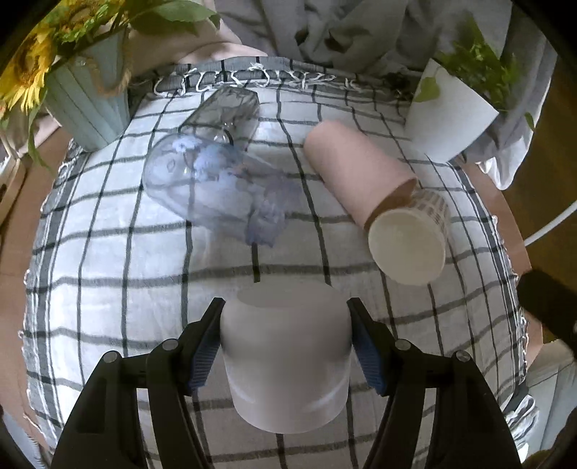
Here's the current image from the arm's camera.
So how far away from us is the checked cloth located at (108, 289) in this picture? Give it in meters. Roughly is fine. 0.15 m
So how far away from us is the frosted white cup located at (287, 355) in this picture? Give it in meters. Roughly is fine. 0.08 m
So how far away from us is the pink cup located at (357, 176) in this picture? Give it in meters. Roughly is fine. 0.17 m
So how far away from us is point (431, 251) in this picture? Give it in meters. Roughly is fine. 0.15 m
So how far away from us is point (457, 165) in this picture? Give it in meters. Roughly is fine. 0.30 m
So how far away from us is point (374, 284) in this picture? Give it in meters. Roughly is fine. 0.19 m
